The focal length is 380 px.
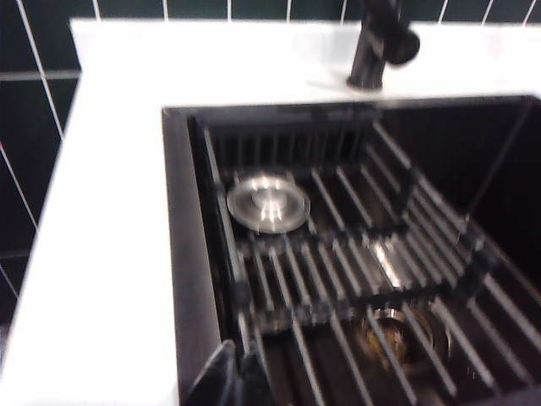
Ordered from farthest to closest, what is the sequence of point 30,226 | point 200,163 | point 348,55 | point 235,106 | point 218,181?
point 30,226 > point 348,55 > point 235,106 > point 200,163 > point 218,181

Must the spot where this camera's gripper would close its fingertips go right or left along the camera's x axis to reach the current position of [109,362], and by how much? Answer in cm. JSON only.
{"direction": "left", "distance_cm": 7.9}

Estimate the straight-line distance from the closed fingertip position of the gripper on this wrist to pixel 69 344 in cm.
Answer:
15.8

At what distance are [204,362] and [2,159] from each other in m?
0.485

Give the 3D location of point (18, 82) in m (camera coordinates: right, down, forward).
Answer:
(-0.317, -0.149, 0.470)

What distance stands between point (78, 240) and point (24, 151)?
0.346m

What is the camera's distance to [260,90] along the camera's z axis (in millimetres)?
478

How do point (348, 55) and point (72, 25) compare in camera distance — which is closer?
point (72, 25)

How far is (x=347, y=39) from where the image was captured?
0.528m

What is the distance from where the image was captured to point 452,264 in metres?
0.326

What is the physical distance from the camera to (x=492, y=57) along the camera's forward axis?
0.612m

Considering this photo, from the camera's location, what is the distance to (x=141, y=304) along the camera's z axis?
231mm

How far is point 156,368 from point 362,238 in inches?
9.50

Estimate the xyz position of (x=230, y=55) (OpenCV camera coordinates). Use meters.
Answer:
(-0.062, -0.196, 0.507)

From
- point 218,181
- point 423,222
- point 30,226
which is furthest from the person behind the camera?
point 30,226

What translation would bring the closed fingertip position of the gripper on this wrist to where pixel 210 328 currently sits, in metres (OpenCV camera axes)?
(-0.030, 0.034, 0.126)

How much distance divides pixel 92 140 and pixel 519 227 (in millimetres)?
549

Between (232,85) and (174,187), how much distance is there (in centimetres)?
21.8

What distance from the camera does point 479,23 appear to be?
1.908 feet

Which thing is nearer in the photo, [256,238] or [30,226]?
[256,238]

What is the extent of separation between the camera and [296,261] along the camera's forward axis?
1.178 feet

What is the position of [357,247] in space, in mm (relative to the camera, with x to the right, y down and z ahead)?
(80, 43, 382)

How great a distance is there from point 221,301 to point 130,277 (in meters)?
0.060

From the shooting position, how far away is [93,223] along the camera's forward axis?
279mm

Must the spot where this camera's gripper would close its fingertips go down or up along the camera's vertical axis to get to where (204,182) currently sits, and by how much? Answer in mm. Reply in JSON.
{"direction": "up", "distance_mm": 59}

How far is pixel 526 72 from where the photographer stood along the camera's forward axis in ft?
1.985

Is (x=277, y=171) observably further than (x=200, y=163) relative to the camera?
Yes
